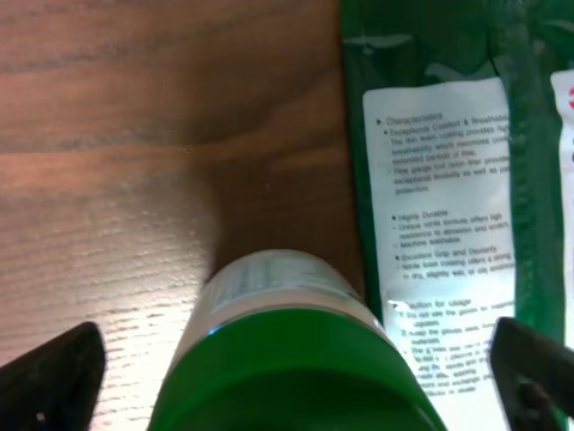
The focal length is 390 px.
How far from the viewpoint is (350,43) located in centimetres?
14.3

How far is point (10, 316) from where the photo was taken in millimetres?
149

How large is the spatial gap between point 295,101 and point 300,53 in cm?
1.8

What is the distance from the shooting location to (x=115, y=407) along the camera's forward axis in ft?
0.513

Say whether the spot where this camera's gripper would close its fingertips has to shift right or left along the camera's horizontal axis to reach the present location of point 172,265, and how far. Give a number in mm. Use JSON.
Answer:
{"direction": "left", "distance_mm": 45}

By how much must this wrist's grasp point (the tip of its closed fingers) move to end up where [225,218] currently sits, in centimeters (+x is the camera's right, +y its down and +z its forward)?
(-2.4, -3.3, 5.5)

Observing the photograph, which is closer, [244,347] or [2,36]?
[244,347]

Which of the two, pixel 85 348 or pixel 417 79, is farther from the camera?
pixel 417 79

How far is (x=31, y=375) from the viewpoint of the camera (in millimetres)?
76

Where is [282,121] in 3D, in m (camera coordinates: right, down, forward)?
(-0.001, -0.035, 0.146)

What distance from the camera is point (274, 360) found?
0.069 m

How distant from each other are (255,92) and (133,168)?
0.054m

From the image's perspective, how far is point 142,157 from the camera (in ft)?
0.475

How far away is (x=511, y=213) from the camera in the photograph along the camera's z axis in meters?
0.143

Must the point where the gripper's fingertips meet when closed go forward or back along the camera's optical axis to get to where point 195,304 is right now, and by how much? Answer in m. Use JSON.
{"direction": "forward", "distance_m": 0.046}

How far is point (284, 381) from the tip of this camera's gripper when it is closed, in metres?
0.029

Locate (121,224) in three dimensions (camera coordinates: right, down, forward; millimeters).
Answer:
(-63, 3, 147)

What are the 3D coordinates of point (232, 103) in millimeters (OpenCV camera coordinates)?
(-20, -42, 144)

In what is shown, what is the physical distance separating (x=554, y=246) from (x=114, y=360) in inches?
6.93

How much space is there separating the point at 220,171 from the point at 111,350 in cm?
8.3

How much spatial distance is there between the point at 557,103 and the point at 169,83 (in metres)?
0.143

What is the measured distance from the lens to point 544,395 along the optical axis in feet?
0.238

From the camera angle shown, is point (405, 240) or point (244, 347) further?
point (405, 240)

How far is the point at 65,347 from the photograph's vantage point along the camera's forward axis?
0.283ft

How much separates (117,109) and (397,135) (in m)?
0.103
